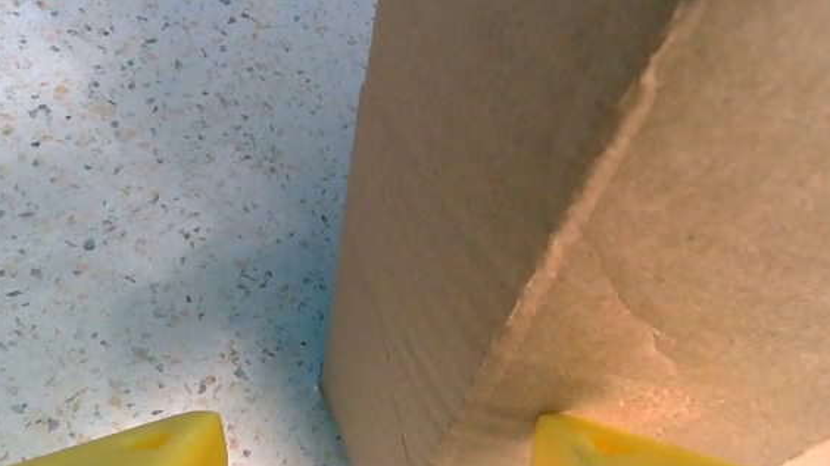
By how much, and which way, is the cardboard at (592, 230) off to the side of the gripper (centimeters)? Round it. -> right: 2 cm
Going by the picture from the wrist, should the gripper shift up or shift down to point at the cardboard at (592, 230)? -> up
